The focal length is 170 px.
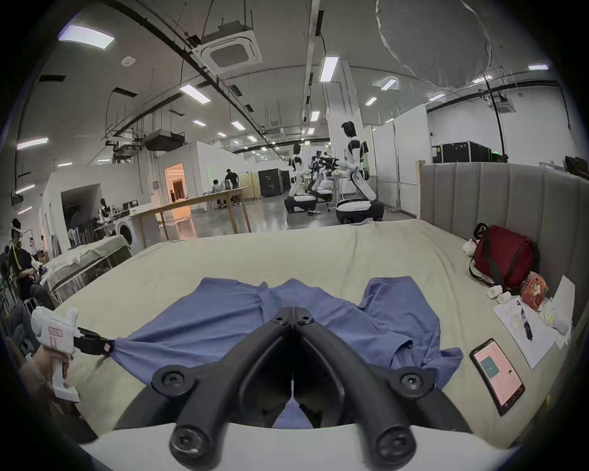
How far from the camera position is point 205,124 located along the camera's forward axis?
7054 millimetres

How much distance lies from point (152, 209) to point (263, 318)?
2303 millimetres

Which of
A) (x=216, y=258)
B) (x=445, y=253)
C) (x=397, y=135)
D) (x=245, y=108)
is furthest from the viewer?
(x=245, y=108)

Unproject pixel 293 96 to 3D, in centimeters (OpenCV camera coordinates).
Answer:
(-4.3, -637.7, 633.9)

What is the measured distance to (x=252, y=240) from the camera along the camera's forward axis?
3.048 feet

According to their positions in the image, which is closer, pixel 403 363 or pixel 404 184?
pixel 403 363

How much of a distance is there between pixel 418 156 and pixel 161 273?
3.158m

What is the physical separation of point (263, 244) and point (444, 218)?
94.6cm

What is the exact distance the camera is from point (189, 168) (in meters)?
5.999

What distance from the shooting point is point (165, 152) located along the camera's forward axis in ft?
18.927

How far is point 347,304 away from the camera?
1.102 feet

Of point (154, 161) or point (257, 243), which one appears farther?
point (154, 161)

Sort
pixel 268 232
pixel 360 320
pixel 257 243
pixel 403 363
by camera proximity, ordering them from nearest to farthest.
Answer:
1. pixel 403 363
2. pixel 360 320
3. pixel 257 243
4. pixel 268 232

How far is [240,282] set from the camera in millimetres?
504

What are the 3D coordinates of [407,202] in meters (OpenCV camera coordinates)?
(1.986, -0.588, 2.617)

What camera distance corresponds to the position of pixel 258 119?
7.856m

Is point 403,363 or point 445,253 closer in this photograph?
point 403,363

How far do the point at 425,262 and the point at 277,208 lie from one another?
463.2 cm

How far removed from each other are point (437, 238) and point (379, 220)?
1811 mm

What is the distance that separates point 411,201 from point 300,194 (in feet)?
7.836

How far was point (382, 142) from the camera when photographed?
10.031 ft

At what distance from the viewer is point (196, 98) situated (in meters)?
3.083

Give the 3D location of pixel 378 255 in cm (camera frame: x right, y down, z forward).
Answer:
(30.0, 7.2, 57.7)
